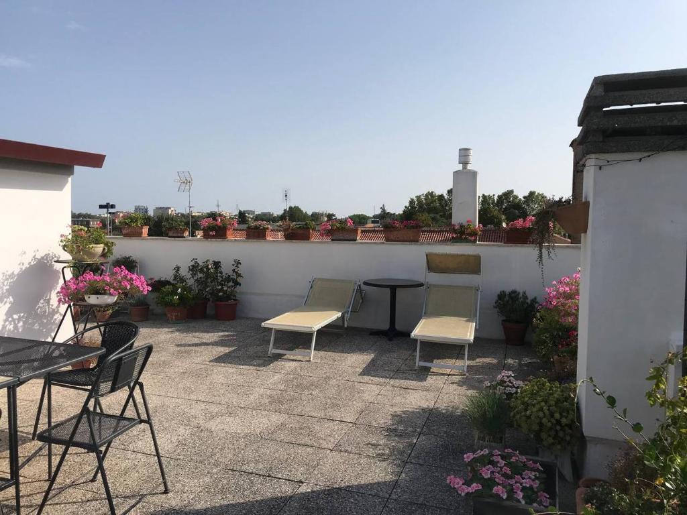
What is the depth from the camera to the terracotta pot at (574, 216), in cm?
320.5
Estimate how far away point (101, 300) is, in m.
5.465
